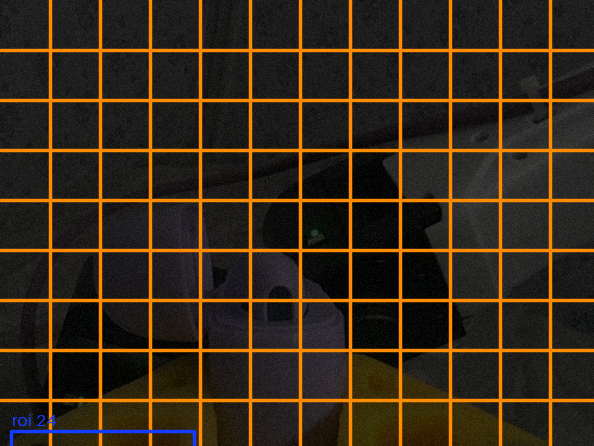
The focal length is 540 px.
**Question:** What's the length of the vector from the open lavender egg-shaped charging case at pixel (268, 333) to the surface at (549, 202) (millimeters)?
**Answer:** The Euclidean distance from the open lavender egg-shaped charging case at pixel (268, 333) to the surface at (549, 202) measures 160 mm.

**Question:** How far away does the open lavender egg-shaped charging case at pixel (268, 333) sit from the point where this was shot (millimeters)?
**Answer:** In camera coordinates, the open lavender egg-shaped charging case at pixel (268, 333) has a depth of 72 mm.

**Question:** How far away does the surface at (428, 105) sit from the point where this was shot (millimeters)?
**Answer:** Seen from the camera, the surface at (428, 105) lies at a depth of 755 mm.

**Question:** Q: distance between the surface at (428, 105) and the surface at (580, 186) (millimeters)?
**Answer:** A straight line from the surface at (428, 105) to the surface at (580, 186) would be 584 mm long.

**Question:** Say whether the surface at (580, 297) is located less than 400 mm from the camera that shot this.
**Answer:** no

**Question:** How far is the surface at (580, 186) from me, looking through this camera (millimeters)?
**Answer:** In camera coordinates, the surface at (580, 186) has a depth of 198 mm.

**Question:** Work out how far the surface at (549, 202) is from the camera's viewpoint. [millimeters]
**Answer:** The camera is separated from the surface at (549, 202) by 198 mm.

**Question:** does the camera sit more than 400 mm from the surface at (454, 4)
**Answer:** yes

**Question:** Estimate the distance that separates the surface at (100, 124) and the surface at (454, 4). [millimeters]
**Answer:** The distance from the surface at (100, 124) to the surface at (454, 4) is 511 mm.

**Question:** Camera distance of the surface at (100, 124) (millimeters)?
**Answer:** The surface at (100, 124) lies at roughly 748 mm from the camera.

